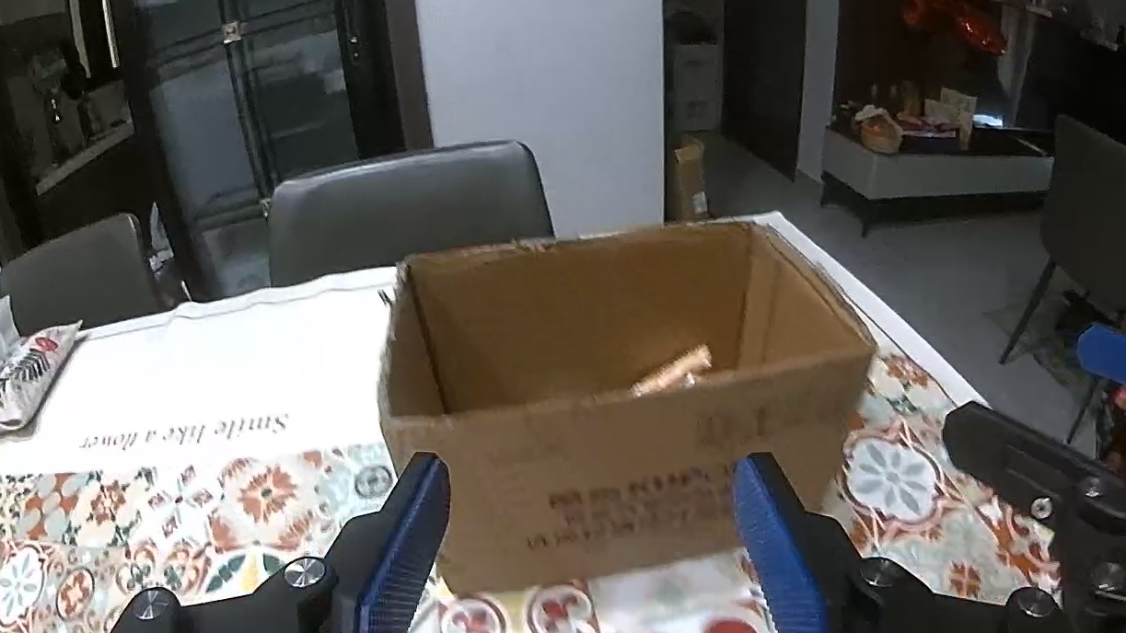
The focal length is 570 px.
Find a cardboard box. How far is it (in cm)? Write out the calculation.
Pixel: (514, 351)
Endpoints: (609, 237), (649, 564)
Size in the image = √((649 - 609)² + (564 - 237)²) = 329 px
True size ≈ 20.1 cm
Distance from the camera = focal length · true size / size in the image = 570 · 20.1 / 329 = 34.8 cm
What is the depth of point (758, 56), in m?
2.885
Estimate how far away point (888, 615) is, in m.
0.064
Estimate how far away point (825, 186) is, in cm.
249.5
